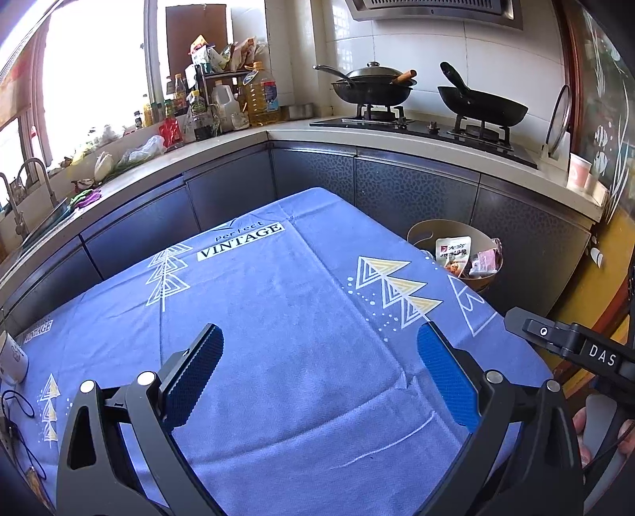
Question: how far between pixel (x=265, y=203) and pixel (x=130, y=166)
(Unit: cm) Number only.
Answer: 64.7

Question: Please report the distance between the lens and pixel (x=130, y=166). (Unit: cm) Number only.
Answer: 75.9

Question: When you look at this picture and think about how far things are from the camera, which would you say is nearer, pixel (x=228, y=285) or pixel (x=295, y=342)?
Answer: pixel (x=295, y=342)

